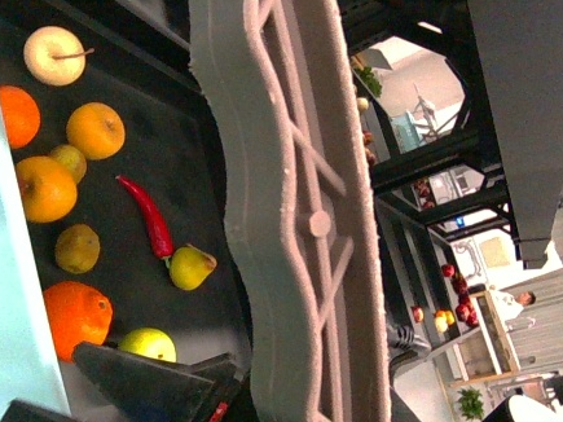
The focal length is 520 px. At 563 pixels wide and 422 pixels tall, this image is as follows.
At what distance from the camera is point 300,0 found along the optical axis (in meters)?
0.072

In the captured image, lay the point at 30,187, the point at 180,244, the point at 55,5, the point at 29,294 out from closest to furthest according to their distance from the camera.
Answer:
the point at 29,294, the point at 30,187, the point at 55,5, the point at 180,244

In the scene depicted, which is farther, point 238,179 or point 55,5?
point 55,5

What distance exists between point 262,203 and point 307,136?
1.1 centimetres

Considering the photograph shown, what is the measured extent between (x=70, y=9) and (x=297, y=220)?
31.96 inches

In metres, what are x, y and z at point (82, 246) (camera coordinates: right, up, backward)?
(-0.253, -0.045, -0.643)

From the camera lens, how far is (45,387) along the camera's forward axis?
22.1 centimetres

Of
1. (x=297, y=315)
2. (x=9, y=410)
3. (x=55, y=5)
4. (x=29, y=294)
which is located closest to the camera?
(x=297, y=315)

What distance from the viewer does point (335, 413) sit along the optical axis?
6.7 cm

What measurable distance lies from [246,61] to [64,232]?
0.648 meters

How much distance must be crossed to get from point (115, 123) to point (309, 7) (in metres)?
0.734

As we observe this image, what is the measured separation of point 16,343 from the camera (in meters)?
0.221

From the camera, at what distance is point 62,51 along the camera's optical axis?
2.319 feet

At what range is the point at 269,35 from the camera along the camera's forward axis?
7.1 centimetres

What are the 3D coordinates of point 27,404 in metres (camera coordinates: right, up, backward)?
(-0.075, -0.057, -0.145)

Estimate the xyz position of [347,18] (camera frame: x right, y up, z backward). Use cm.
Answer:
(12.9, 37.6, -104.8)

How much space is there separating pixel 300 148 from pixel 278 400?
0.033m

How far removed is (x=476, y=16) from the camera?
15.61 inches

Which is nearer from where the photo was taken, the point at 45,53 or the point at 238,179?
the point at 238,179

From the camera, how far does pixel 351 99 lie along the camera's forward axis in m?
0.072

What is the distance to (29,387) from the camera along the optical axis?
0.222 m

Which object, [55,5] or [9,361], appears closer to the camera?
[9,361]
